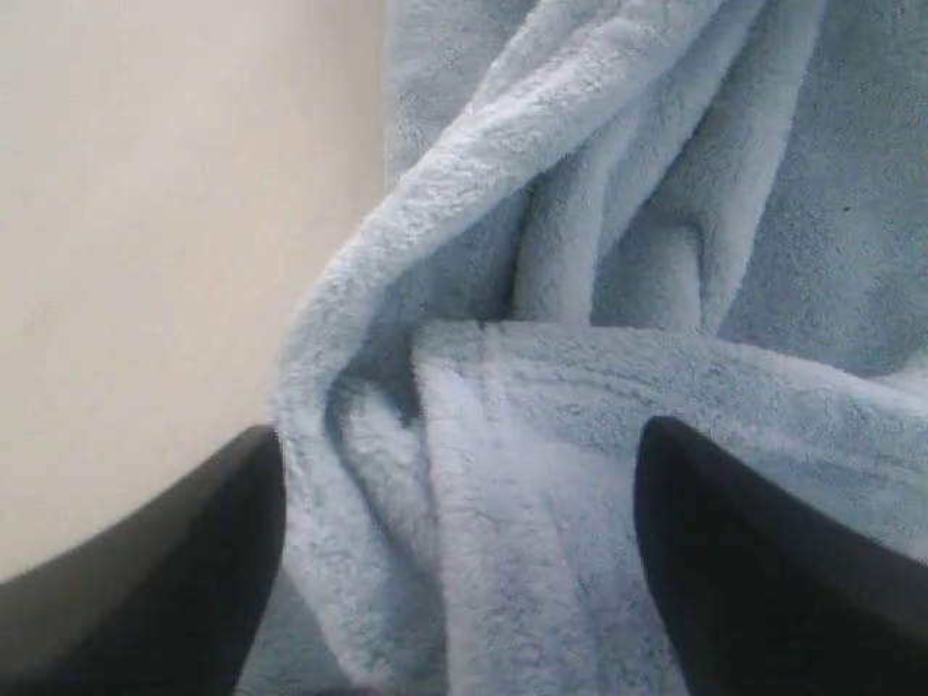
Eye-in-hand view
Prompt: Could you tell me the side and height adjustment to line the gripper up with the towel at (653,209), in inches?
Response: To point right at the towel, I need to shift 2.0 inches right and 1.2 inches up.

Prompt: Along the approach direction, how far must the gripper still advance to reach the towel, in inches?
Response: In the gripper's forward direction, the gap from the tips to the towel measures 3.7 inches.

